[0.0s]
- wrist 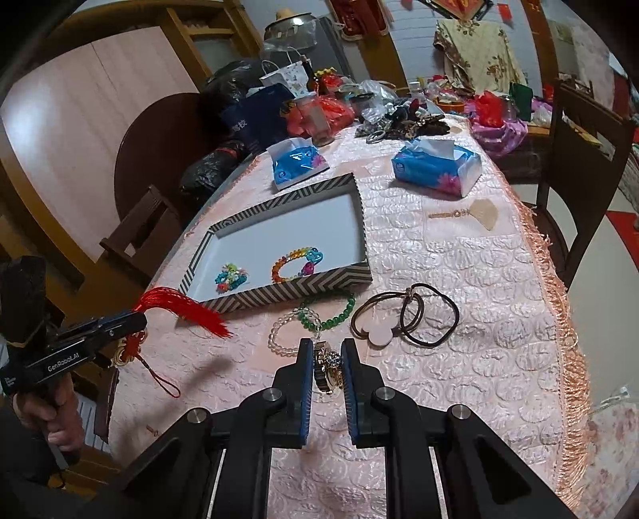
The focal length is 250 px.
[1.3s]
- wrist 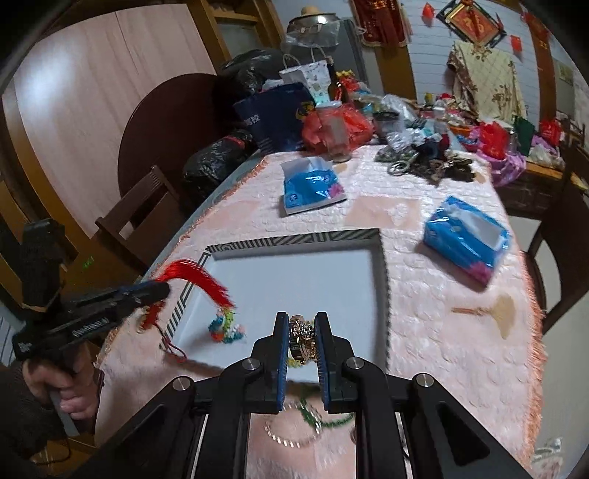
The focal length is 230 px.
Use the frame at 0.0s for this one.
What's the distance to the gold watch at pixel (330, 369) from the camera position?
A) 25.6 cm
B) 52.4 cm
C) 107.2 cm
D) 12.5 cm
D)
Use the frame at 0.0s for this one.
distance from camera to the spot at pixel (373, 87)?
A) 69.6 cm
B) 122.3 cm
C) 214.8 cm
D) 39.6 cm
A)
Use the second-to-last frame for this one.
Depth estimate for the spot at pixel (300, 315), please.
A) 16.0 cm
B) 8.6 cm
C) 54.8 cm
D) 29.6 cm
D)
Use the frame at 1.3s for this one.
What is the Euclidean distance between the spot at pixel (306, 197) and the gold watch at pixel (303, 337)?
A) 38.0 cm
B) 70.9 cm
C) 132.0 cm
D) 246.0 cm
A)
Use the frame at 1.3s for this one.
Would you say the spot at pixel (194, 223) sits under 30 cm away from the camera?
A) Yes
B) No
B)
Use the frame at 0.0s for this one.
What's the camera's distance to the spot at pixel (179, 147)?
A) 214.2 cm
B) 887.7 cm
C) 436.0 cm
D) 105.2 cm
D)
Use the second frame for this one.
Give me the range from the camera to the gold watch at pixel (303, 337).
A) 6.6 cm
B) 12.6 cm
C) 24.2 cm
B)
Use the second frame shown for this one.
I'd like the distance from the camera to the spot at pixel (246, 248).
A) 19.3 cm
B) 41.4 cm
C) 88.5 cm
B)
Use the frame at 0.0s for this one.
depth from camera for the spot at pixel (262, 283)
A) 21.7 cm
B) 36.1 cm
B)
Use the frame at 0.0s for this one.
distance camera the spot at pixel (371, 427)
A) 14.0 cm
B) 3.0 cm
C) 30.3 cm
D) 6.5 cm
D)
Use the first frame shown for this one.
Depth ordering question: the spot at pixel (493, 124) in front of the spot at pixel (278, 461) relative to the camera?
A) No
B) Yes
A)
